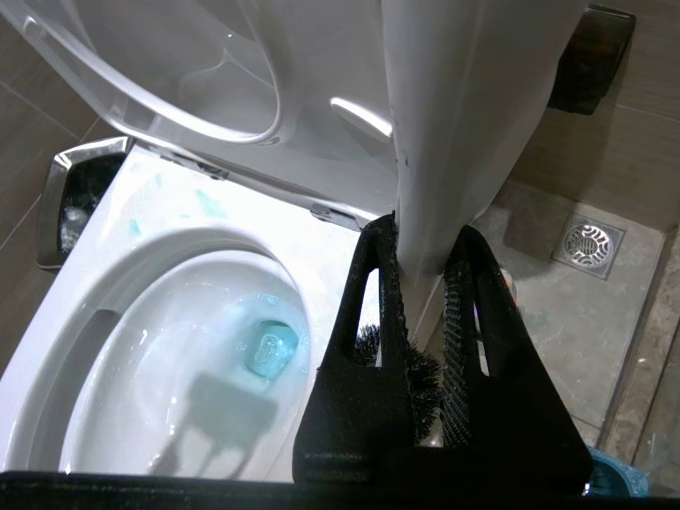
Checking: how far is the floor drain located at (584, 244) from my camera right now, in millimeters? 790
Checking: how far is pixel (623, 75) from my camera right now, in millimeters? 515
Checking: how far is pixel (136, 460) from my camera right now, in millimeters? 562
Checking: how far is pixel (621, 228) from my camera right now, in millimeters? 781
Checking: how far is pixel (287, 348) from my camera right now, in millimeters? 639
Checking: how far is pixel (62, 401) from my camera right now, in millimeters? 529
